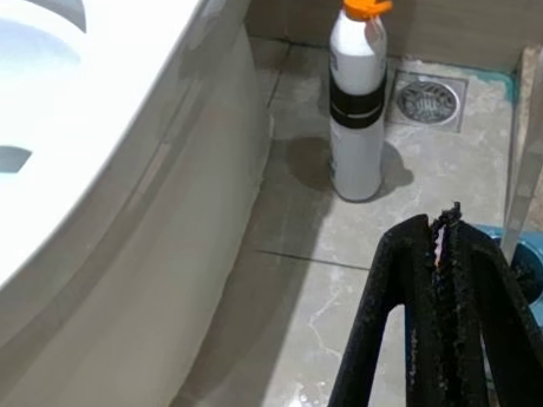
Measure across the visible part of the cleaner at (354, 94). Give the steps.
Real size: about 6.3 cm
Edges: (329, 94), (388, 95)
Size in the image = sqrt((388 - 329)^2 + (95 - 94)^2) = 59 px
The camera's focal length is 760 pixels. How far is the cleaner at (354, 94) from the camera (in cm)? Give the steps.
Depth = focal length * real size / size in the image = 760 * 6.3 / 59 = 81.2 cm
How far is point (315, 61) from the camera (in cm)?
107.2
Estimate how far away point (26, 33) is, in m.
0.615
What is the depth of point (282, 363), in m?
0.820
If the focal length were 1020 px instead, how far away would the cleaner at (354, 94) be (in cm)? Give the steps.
Depth = focal length * real size / size in the image = 1020 * 6.3 / 59 = 108.9 cm
